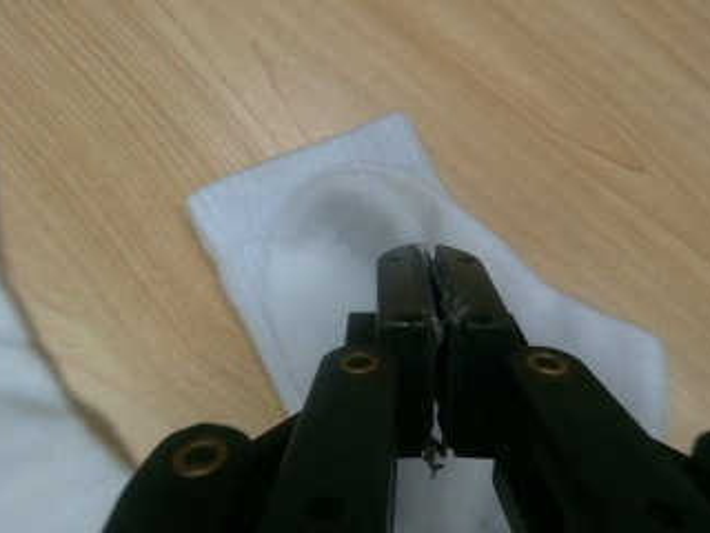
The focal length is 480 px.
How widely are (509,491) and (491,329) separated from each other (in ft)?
0.078

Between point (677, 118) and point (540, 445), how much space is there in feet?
0.523

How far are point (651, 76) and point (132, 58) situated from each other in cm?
18.1

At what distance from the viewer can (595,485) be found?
1.92 inches

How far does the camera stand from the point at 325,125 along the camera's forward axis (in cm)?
15.5

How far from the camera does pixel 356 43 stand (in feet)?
0.543

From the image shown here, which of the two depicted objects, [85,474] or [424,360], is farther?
[85,474]

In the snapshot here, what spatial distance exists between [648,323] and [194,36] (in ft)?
0.564

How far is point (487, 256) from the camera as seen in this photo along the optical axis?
0.141 metres

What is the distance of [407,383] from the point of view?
7.7 centimetres

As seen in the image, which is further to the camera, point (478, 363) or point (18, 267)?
point (18, 267)

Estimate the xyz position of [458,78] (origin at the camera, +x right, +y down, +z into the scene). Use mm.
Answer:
(36, -65, 164)

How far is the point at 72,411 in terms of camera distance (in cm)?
12.1

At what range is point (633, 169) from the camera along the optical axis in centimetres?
15.8

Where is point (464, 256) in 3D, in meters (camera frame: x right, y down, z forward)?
(0.022, -0.002, 0.097)

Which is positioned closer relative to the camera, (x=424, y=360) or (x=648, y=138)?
(x=424, y=360)

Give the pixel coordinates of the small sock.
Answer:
[329, 223]

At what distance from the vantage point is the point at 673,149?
162mm
